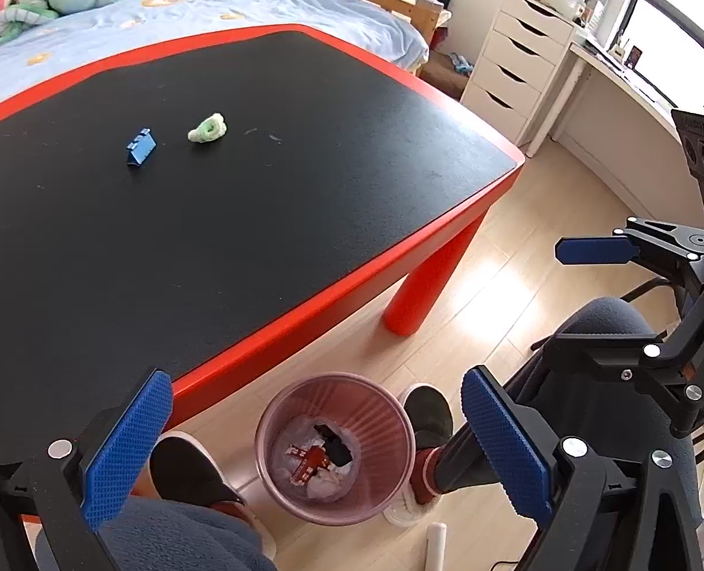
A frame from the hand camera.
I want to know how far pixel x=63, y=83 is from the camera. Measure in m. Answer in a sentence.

Relative to the camera, pixel x=63, y=83 sits at a depth of 0.317 m.

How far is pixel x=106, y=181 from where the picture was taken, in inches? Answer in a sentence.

Pixel x=106, y=181 lies at roughly 9.5 in from the camera.

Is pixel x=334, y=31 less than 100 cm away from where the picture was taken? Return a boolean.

true

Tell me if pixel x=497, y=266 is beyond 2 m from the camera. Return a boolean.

false

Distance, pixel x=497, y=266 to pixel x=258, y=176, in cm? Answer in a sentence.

The straight-line distance between pixel x=497, y=266 and pixel x=258, y=176 is 86.6 cm.

